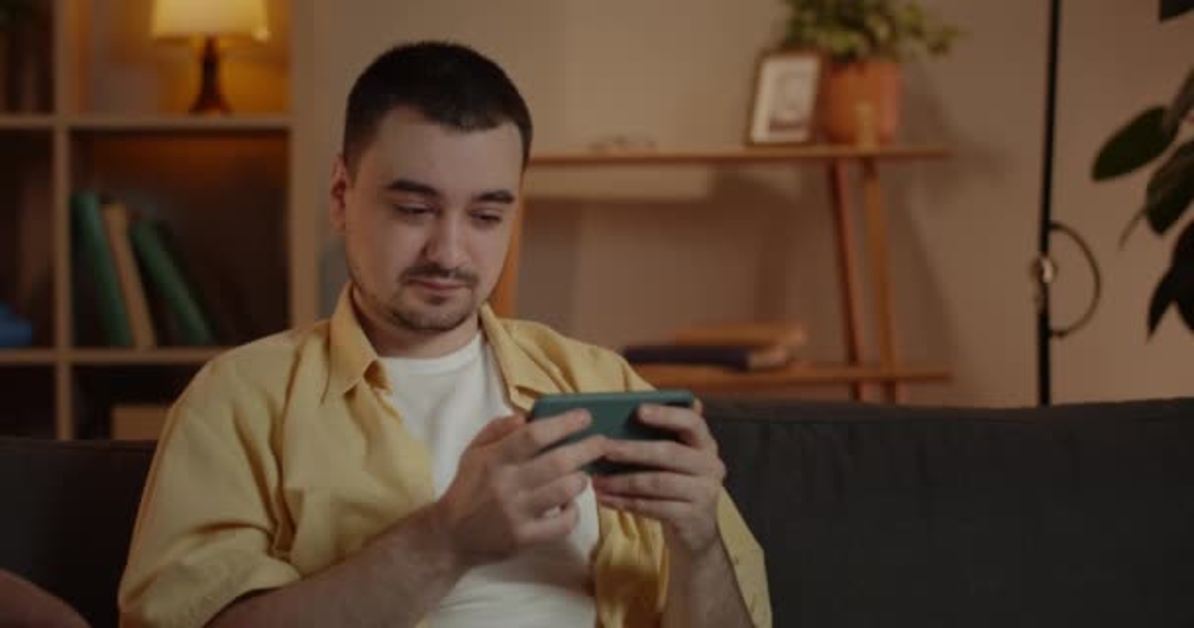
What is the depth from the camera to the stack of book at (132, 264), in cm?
306.1
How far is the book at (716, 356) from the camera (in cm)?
305.9
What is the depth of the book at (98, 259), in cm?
302.7
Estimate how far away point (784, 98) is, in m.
3.178
